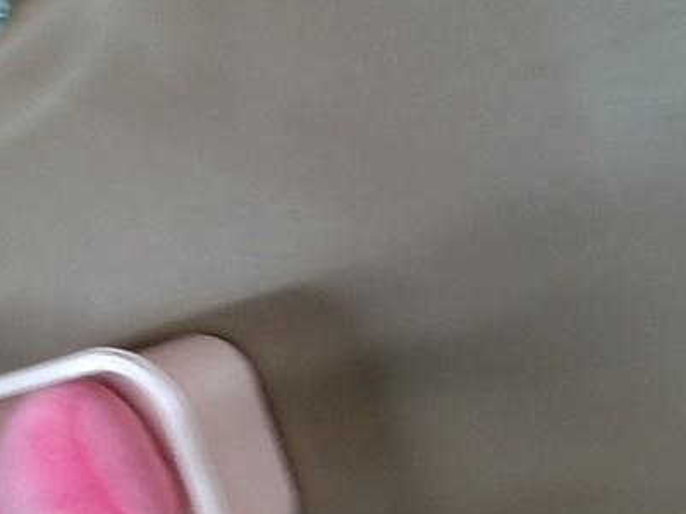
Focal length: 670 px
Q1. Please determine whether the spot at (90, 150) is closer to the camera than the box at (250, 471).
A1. no

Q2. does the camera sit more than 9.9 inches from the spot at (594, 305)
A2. yes

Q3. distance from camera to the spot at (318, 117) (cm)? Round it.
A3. 50 centimeters

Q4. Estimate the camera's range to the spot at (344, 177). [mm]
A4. 503 millimeters

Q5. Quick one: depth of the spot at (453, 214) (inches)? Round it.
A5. 19 inches

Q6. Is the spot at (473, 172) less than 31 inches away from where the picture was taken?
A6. yes

